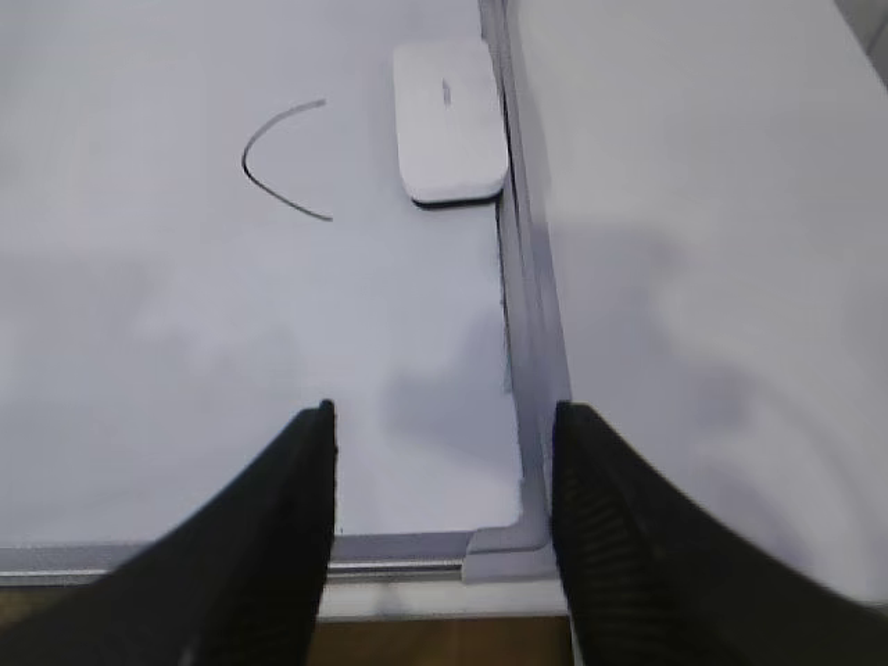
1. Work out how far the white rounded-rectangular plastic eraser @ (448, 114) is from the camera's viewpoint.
39.5 cm
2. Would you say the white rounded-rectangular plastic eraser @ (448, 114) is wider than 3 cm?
Yes
